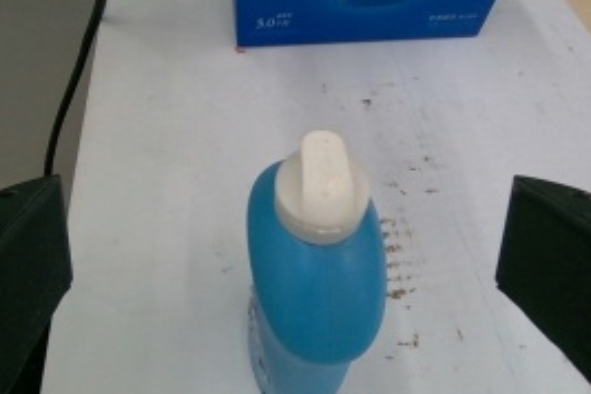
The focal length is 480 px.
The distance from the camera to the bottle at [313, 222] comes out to 15.8 cm.
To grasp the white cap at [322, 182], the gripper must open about 3.2 cm.
